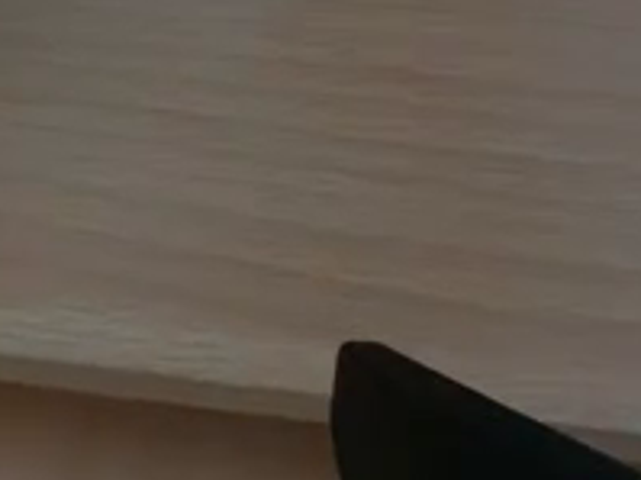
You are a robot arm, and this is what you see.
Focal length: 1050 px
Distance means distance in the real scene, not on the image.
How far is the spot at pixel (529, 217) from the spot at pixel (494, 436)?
9.8 cm.

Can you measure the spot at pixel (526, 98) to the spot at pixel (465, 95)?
1.0 cm.

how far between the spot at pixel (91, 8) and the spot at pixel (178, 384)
8.0 cm.

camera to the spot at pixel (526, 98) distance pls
19.7 cm.

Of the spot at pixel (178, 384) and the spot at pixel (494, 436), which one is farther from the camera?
The spot at pixel (178, 384).

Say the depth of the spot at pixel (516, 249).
17.9 cm.

